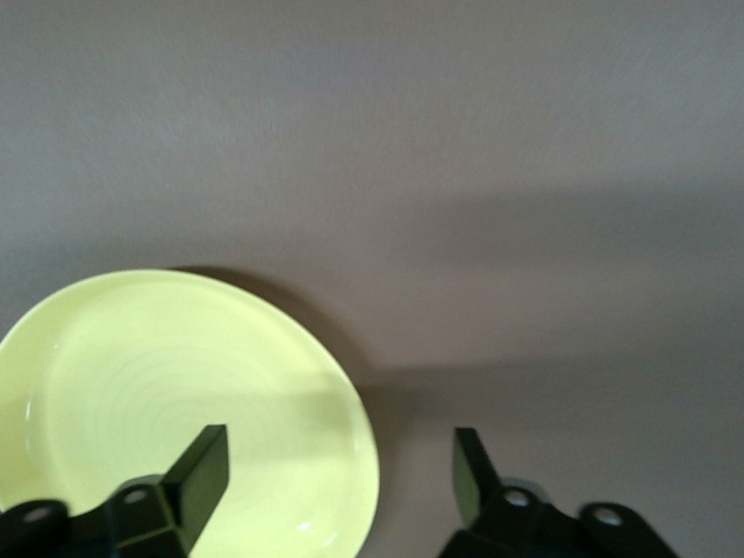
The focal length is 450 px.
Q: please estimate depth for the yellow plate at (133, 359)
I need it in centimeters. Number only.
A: 20.5
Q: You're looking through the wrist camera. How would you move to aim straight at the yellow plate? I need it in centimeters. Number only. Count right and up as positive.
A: [-10.0, 1.9]
